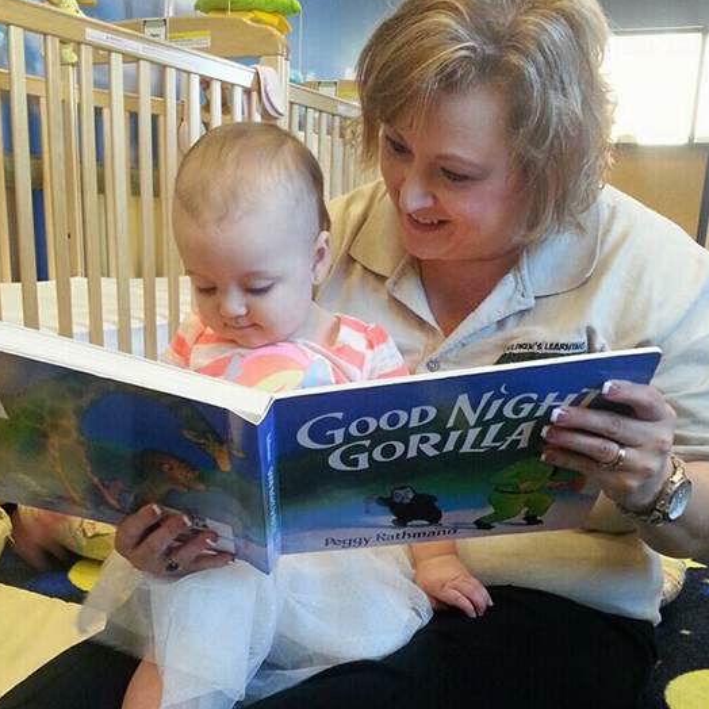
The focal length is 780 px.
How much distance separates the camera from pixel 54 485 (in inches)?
23.2

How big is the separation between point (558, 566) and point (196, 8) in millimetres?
2308

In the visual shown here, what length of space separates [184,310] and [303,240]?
140cm

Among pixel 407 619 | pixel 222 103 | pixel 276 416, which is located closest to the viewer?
pixel 276 416

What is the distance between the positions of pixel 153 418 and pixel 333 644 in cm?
28

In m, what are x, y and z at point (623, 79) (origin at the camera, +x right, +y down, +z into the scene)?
(2.05, -2.10, 5.91)

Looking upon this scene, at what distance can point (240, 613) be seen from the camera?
60 cm

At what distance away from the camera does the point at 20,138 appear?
1396 millimetres

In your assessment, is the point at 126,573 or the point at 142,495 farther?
the point at 126,573

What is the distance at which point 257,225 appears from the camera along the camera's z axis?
661mm

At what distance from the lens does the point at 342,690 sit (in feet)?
2.00

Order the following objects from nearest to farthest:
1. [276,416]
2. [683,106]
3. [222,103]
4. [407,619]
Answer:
1. [276,416]
2. [407,619]
3. [222,103]
4. [683,106]

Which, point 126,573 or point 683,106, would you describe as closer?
point 126,573

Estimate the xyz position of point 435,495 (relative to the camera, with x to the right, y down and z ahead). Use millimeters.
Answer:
(60, 105, 580)

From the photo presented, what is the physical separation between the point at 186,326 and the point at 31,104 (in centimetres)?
180

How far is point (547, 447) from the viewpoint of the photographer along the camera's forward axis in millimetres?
561

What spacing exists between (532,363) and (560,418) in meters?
0.06

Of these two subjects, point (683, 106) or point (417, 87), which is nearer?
point (417, 87)

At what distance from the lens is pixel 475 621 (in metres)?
0.70

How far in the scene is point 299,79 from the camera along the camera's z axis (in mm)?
2818

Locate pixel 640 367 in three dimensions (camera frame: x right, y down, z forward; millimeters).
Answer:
(187, 8, 513)

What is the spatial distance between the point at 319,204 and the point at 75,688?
1.52ft

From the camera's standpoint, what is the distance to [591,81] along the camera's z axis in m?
0.72
